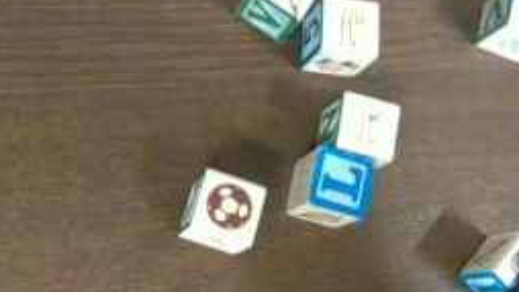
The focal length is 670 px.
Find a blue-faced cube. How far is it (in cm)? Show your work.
Position in the image: (332, 182)
Opposite edges: (322, 223), (340, 151)
Size in the image = √((340 - 322)² + (223 - 151)²) = 74 px
Actual size ≈ 3.5 cm
Distance from the camera = focal length · actual size / size in the image = 670 · 3.5 / 74 = 31.7 cm
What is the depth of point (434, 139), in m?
0.367
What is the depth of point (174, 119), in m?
0.339
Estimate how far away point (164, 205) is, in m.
0.332
